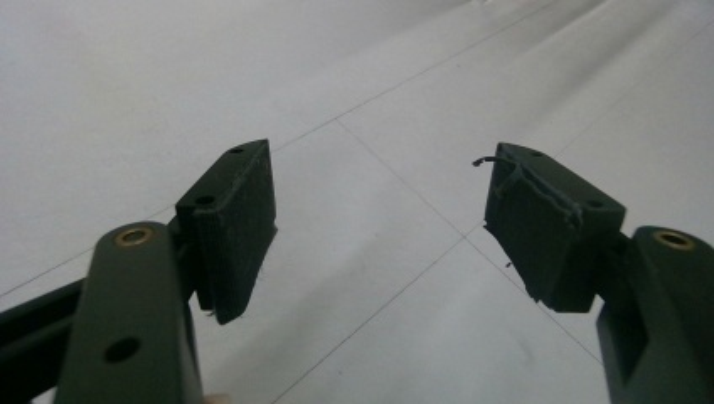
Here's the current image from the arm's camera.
From the camera's point of view, which is nearer: the surface at <627, 81> or the surface at <189, 123>?
The surface at <189, 123>.
Depth reading at the surface at <666, 206>? Report lengths in centimeters.
About 18.5 cm.
The surface at <359, 206> or the surface at <332, 58>: which one is nearer the camera?
The surface at <359, 206>.
In terms of distance from the camera, does the surface at <118, 179> exceed the surface at <669, 132>? Write 1 for yes and 0 for no.
0
Next, the distance between the surface at <189, 123> and the surface at <627, 81>. Report lengths in centimeters.
About 27.5 cm.
